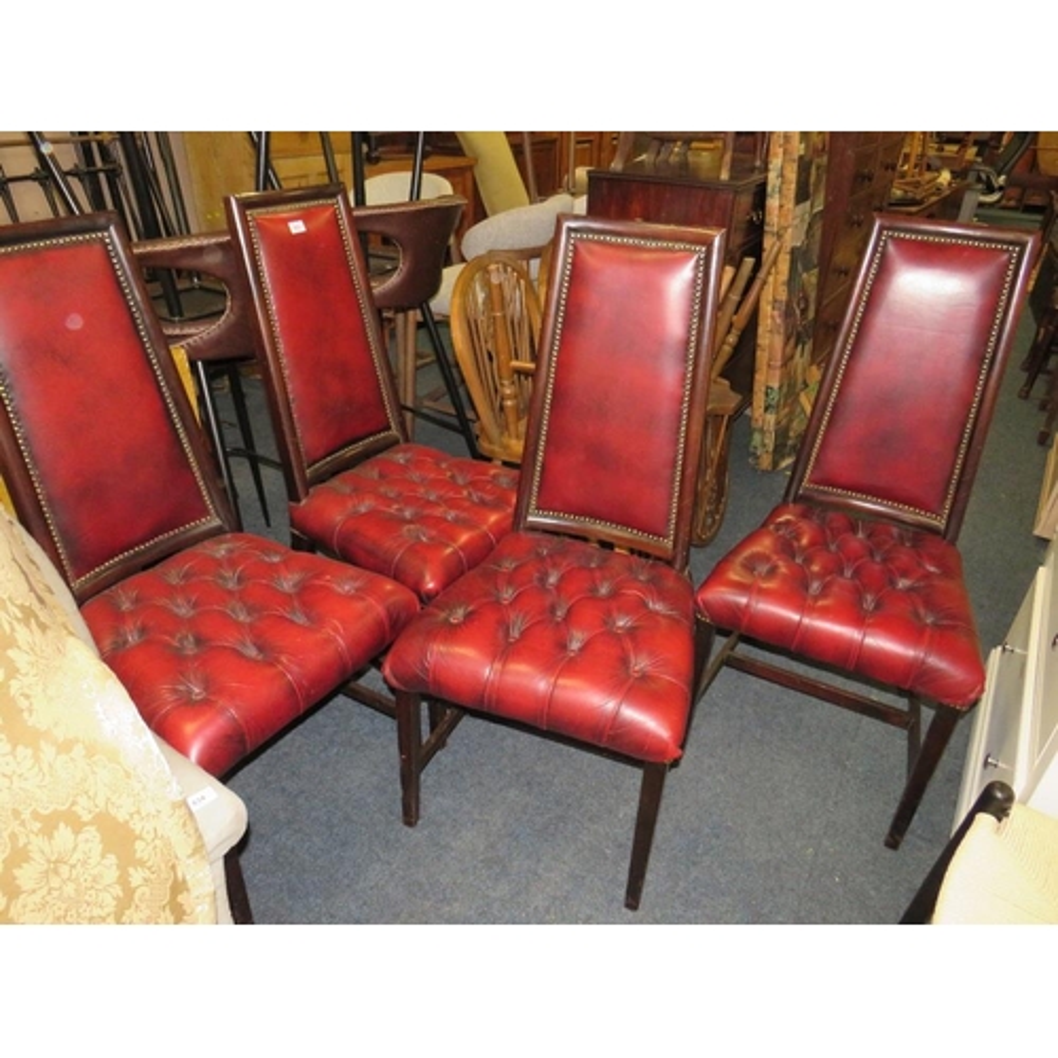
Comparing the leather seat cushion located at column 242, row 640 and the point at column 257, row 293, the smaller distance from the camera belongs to the leather seat cushion located at column 242, row 640.
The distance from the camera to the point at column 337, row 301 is 1.7 m.
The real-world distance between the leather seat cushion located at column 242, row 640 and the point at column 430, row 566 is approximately 0.3 m.
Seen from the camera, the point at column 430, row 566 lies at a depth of 1.6 m.
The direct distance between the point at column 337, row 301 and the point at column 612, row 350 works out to 0.5 m.
